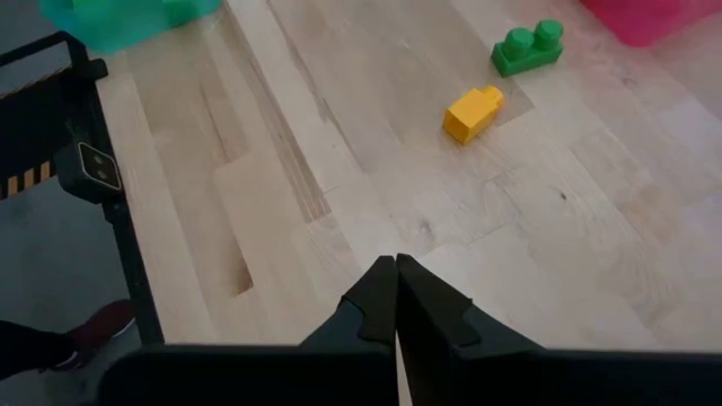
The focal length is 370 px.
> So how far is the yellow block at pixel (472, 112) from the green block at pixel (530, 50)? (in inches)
Approx. 4.1 inches.
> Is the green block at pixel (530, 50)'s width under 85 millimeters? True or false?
True.
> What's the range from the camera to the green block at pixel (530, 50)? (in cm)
Approx. 37.2 centimeters.
